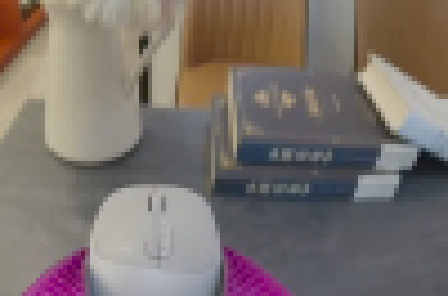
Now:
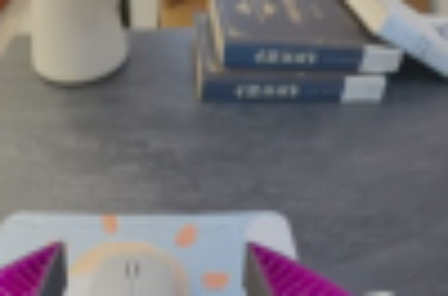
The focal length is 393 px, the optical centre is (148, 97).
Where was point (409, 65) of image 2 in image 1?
[425, 160]
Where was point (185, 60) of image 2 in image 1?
[200, 146]
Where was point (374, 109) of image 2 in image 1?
[384, 207]
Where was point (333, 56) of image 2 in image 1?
[349, 154]
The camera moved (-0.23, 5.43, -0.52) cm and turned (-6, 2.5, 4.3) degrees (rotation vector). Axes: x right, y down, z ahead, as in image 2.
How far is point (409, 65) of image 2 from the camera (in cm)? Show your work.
Match in image 1: (425, 160)
Lens distortion: too large to triangulate
Estimated depth ≈ 50.0 cm
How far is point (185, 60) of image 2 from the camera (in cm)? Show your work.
Match in image 1: (200, 146)
Lens distortion: small
Without the rotation = (200, 146) rotated by (6, -2.5, -4.3) degrees = (184, 101)
Shift in y = 101 - 60 = 41 px
Pixels from centre = 101 - 97 = 4 px
Depth = (focal length * move down - pixels from centre * move ahead) / shift = (393 * 5.43 - 4 * (-0.52)) / 41 = (2133.99 - (-2.08)) / 41 = 2136.07 / 41 = 52.1 cm
